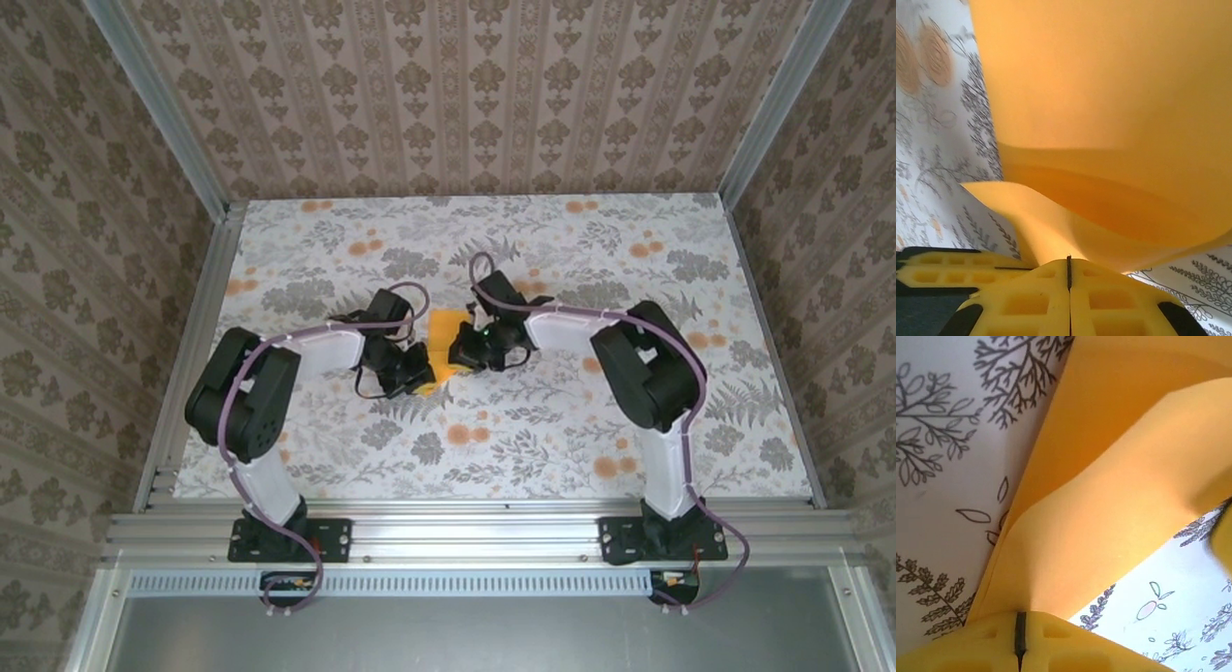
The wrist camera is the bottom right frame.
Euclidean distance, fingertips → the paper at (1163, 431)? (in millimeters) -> 55 millimetres.
